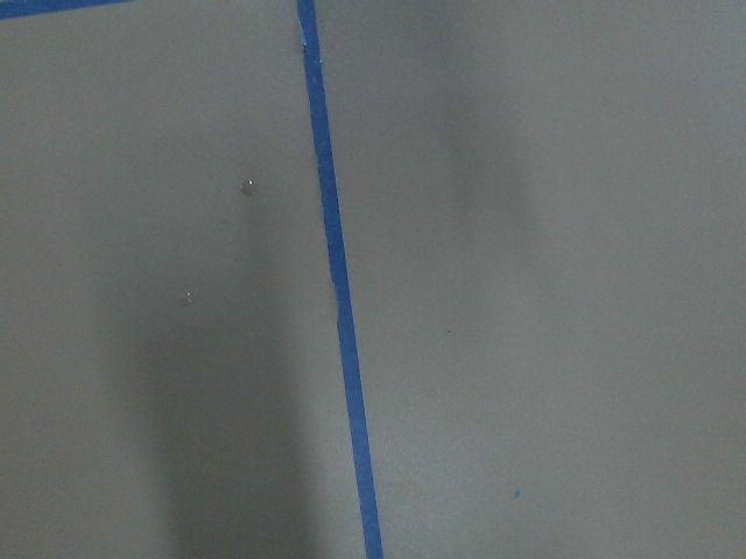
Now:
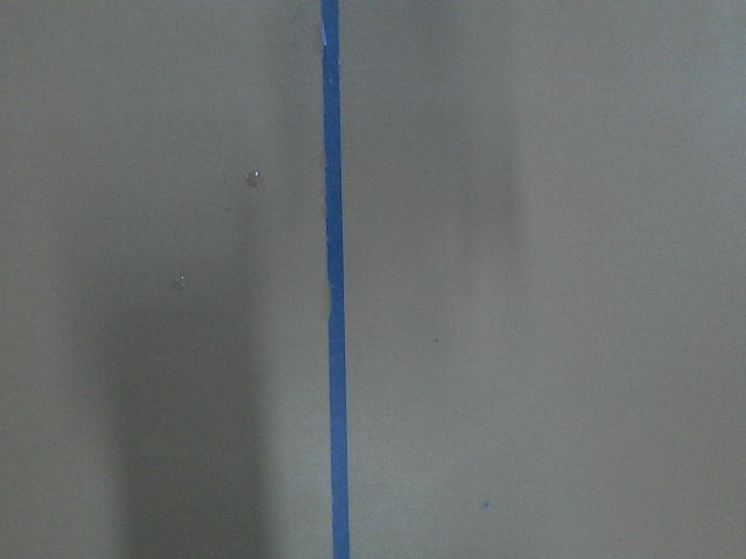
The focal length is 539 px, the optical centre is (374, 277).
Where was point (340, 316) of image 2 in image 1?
[349, 316]
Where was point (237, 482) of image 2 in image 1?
[263, 490]
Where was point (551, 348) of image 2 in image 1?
[569, 328]
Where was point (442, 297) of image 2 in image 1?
[450, 287]
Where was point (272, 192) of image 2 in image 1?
[267, 199]
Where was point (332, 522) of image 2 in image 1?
[362, 522]
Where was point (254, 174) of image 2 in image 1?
[248, 183]
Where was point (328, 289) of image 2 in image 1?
[333, 290]
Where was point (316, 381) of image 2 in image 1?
[331, 383]
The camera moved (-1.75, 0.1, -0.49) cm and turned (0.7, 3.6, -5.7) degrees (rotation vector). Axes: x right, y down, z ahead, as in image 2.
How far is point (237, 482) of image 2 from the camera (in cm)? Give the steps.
In image 1: (263, 490)
Lens distortion: small
With the camera's turn undone = (263, 490) rotated by (-0.7, -3.6, 5.7) degrees = (205, 487)
Disparity in x = 205 - 237 = -32 px
Pixels from centre = 205 - 374 = -169 px
Depth = (focal length · move right - pixels from centre · move ahead) / disparity = (539 · (-1.75) - (-169) · (-0.49)) / (-32) = (-943.25 - 82.81) / (-32) = -1026.06 / (-32) = 32.1 cm
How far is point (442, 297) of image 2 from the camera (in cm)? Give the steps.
In image 1: (450, 287)
Lens distortion: small
With the camera's turn undone = (450, 287) rotated by (-0.7, -3.6, 5.7) degrees = (414, 299)
Disparity in x = 414 - 442 = -28 px
Pixels from centre = 414 - 374 = 40 px
Depth = (focal length · move right - pixels from centre · move ahead) / disparity = (539 · (-1.75) - 40 · (-0.49)) / (-28) = (-943.25 - (-19.6)) / (-28) = -923.65 / (-28) = 33.0 cm
